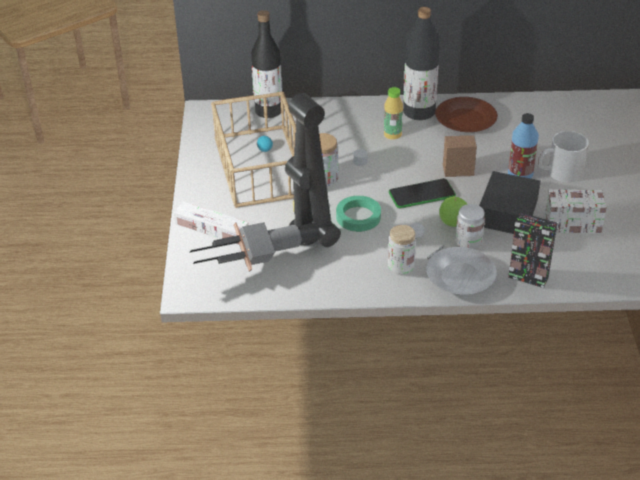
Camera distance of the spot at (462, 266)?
Approx. 2.57 m.
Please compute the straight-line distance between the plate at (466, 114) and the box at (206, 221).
Approx. 0.82 m.
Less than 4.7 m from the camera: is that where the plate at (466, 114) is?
Yes.
